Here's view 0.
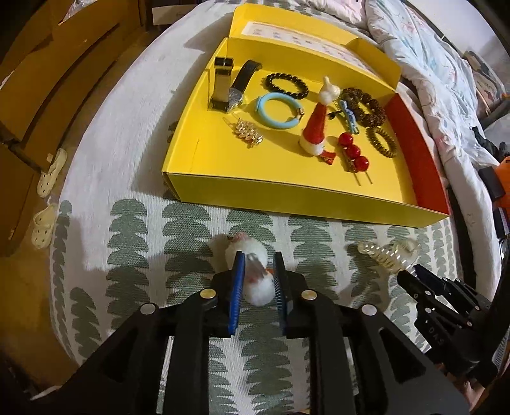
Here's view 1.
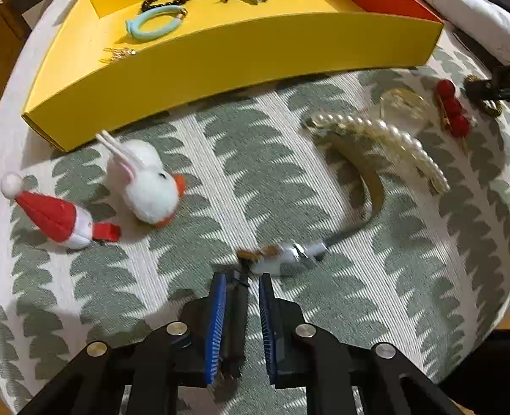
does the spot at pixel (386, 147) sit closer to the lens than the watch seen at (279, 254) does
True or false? false
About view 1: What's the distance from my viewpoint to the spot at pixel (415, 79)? 18.4 cm
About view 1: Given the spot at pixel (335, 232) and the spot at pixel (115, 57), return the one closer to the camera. the spot at pixel (335, 232)
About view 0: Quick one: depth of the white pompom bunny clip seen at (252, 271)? 13.2 cm
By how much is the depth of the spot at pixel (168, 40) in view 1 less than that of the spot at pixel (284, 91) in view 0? 12.1 cm
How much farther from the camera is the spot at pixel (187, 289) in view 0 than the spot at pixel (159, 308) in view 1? 2.3 cm
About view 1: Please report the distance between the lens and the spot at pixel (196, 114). 18.6 cm
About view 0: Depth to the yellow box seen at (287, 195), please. 15.6 cm
